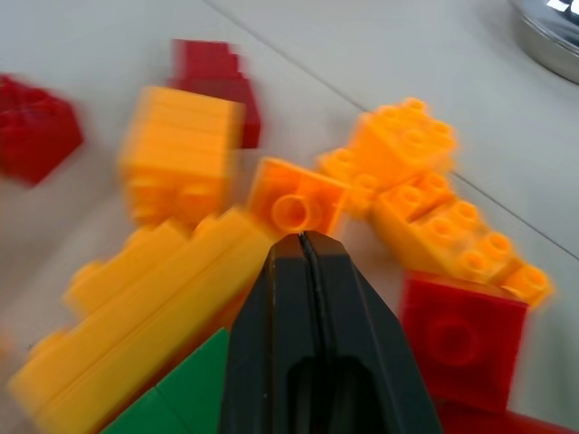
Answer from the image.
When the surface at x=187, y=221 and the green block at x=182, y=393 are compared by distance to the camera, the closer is the green block at x=182, y=393.
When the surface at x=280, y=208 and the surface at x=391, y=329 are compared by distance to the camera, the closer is the surface at x=391, y=329.
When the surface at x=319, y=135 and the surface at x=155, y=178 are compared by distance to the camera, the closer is the surface at x=155, y=178.
